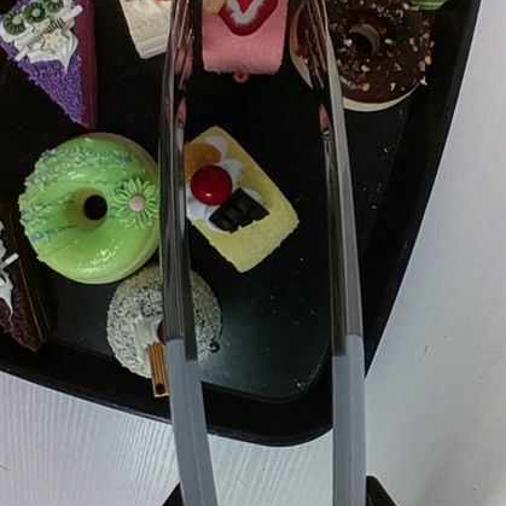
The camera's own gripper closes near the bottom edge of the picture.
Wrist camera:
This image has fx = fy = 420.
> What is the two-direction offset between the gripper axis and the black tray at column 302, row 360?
13 millimeters right and 44 millimeters down.
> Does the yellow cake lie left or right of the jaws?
Left.
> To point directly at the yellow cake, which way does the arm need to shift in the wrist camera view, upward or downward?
Up.
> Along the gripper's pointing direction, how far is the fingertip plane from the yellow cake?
81 millimeters.
